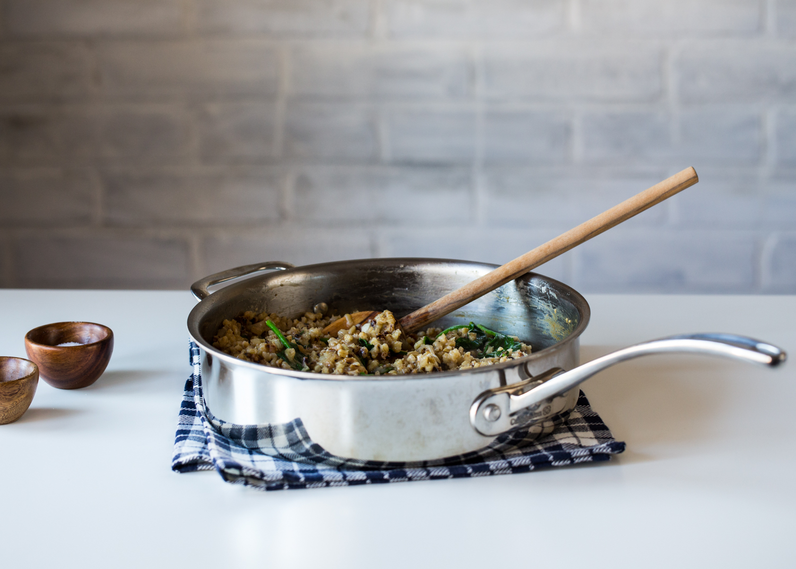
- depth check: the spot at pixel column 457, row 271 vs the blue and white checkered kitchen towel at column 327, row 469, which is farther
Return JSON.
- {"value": "spot at pixel column 457, row 271"}
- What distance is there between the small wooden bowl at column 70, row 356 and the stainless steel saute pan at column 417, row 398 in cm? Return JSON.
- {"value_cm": 29.4}
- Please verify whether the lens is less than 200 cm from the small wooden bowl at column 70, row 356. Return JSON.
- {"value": true}
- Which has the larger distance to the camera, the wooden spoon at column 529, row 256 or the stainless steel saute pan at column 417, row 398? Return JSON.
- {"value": "wooden spoon"}
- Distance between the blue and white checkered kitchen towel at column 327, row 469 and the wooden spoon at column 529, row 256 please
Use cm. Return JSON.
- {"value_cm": 24.9}
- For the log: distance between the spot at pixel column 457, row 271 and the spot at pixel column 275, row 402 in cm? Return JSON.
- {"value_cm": 28.5}
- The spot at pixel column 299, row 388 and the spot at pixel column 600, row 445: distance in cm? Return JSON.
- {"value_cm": 20.2}
